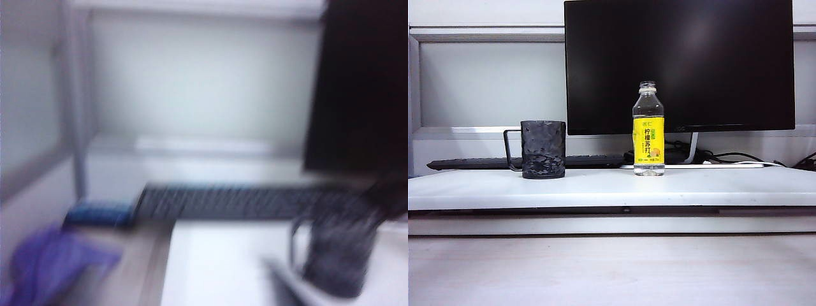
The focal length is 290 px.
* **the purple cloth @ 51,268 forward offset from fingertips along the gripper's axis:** 215 mm.
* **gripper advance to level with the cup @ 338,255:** 173 mm.
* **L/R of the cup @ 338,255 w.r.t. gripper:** Right.
